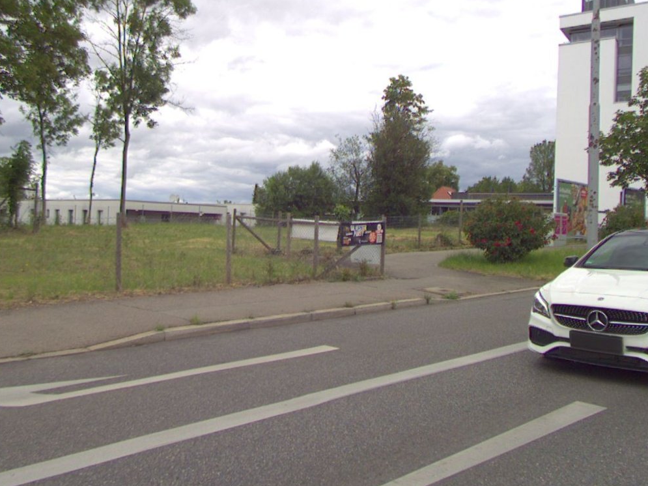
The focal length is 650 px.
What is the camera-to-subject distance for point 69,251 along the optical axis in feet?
56.4

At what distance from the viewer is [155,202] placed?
6046 cm

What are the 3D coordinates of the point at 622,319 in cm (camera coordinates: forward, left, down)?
(645, -277, 68)

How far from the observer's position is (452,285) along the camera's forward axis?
45.9 feet

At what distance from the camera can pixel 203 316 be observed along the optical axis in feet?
28.3

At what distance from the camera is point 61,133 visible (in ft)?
122

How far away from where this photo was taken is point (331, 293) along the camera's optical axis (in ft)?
37.8

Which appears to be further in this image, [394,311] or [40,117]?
[40,117]

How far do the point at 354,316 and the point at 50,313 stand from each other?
439 centimetres

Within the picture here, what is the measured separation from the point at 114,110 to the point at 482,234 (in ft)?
71.3

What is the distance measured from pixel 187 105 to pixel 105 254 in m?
18.8

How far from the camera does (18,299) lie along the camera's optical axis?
9013mm

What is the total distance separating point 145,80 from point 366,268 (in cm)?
2021

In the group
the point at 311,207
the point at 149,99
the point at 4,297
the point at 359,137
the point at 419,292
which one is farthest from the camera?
the point at 359,137

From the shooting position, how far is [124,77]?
31256 millimetres

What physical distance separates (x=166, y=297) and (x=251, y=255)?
7.12 meters

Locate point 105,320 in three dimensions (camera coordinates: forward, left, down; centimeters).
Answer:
(815, 282, 97)

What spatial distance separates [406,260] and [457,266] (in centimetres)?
167

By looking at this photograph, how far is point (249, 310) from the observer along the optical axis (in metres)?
9.38

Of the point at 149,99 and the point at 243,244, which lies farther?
the point at 149,99

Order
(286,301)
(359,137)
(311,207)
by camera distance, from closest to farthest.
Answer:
(286,301)
(311,207)
(359,137)

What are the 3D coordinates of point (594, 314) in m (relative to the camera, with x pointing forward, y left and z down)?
(6.44, -2.52, 0.65)

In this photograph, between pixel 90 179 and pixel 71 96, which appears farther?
pixel 90 179
